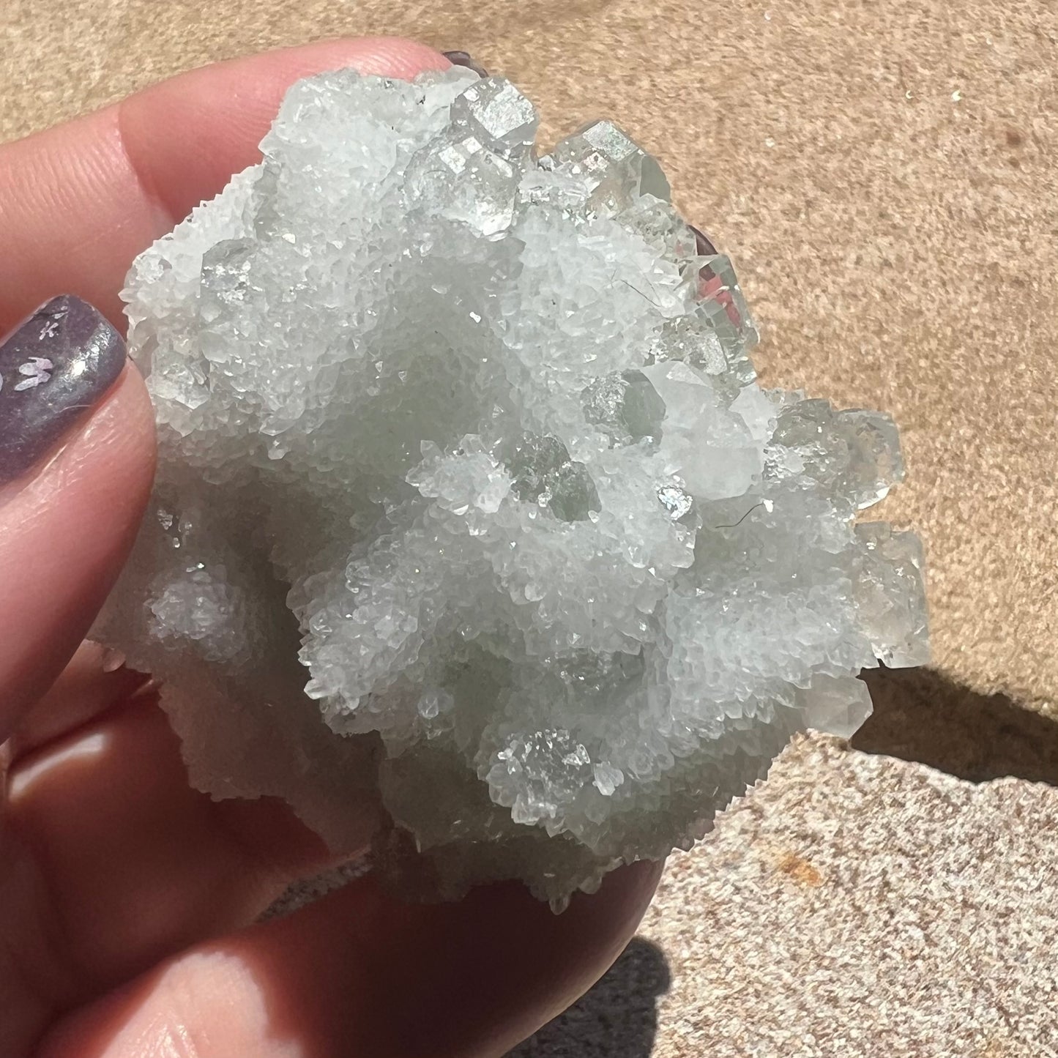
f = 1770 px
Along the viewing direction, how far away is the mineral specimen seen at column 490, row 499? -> 13 centimeters
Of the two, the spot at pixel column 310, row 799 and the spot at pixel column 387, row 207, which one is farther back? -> the spot at pixel column 310, row 799
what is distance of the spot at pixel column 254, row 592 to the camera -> 15 centimeters
